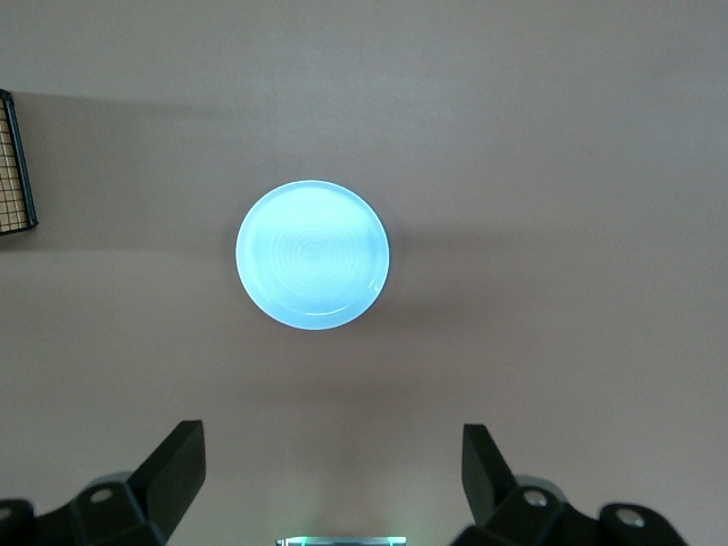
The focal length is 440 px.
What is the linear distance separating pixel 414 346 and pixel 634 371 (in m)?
0.304

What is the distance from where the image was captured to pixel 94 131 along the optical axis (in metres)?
0.510

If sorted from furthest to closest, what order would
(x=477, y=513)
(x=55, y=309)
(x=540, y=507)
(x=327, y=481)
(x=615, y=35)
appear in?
(x=327, y=481) → (x=55, y=309) → (x=615, y=35) → (x=477, y=513) → (x=540, y=507)

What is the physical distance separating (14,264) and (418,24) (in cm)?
57.0

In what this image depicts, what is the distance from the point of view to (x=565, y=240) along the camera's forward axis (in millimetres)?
550

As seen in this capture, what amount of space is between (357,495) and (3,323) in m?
0.531

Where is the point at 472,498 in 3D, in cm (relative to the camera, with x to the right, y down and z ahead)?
(3.2, 6.8, 13.2)

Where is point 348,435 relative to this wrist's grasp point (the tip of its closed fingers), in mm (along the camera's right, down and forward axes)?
(-15, 164, 450)

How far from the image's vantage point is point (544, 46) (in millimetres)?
494

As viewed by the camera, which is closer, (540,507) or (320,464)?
(540,507)

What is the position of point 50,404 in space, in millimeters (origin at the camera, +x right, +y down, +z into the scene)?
(-432, 177, 595)

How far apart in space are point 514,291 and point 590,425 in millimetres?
234

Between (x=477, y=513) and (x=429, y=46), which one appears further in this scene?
(x=429, y=46)

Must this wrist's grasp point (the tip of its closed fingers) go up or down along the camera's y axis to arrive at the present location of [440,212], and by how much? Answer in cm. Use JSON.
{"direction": "up", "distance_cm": 13.6}

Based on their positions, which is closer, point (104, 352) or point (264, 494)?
point (104, 352)

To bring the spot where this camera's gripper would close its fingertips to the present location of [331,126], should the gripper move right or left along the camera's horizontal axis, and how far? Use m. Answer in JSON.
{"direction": "left", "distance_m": 0.030}

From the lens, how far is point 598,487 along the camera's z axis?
2.103 feet

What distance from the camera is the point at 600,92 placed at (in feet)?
1.661

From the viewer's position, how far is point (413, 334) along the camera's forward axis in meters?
0.578

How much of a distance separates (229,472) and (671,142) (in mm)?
722

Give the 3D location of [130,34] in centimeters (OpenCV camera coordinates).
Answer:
(-26.4, -26.8, 48.5)

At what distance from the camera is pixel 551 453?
2.052 feet

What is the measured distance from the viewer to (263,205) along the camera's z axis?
0.532m

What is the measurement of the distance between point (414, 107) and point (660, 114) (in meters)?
0.290

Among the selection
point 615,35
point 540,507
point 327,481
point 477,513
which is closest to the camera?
point 540,507

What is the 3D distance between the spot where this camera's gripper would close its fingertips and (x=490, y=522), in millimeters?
77

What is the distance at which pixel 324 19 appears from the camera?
48.4 cm
